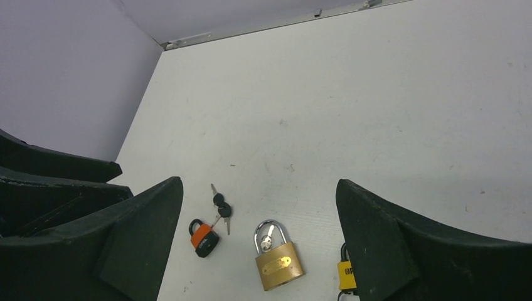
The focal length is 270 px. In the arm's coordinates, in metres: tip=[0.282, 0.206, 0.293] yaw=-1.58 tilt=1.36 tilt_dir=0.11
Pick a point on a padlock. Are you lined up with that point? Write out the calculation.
Padlock: at (280, 266)
Going straight down, the gripper lands at: (356, 245)
Error right in the picture ~ -0.112 m
Error up in the picture ~ -0.026 m
Picture right, in the arm's axes = (cos(yaw), sin(yaw)) = (cos(-1.58), sin(-1.58)) = (-0.009, -1.000)
Picture up, in the arm's axes = (-sin(yaw), cos(yaw)) = (1.000, -0.009)
Move = error right * picture right + error up * picture up = -0.112 * (-0.009, -1.000) + (-0.026) * (1.000, -0.009) = (-0.025, 0.112) m
Target = tip + move = (0.282, 0.206) + (-0.025, 0.112) = (0.257, 0.318) m
Distance to move = sqrt((-0.025)**2 + 0.112**2) = 0.115 m
Lined up (within 0.02 m)? 0.115 >= 0.02, so no
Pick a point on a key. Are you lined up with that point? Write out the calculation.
Key: at (224, 209)
Going straight down, the gripper lands at: (356, 245)
Error right in the picture ~ -0.225 m
Error up in the picture ~ 0.074 m
Picture right, in the arm's axes = (cos(yaw), sin(yaw)) = (cos(-1.58), sin(-1.58)) = (-0.009, -1.000)
Picture up, in the arm's axes = (-sin(yaw), cos(yaw)) = (1.000, -0.009)
Move = error right * picture right + error up * picture up = -0.225 * (-0.009, -1.000) + 0.074 * (1.000, -0.009) = (0.076, 0.224) m
Target = tip + move = (0.282, 0.206) + (0.076, 0.224) = (0.358, 0.430) m
Distance to move = sqrt(0.076**2 + 0.224**2) = 0.237 m
Lined up (within 0.02 m)? 0.237 >= 0.02, so no
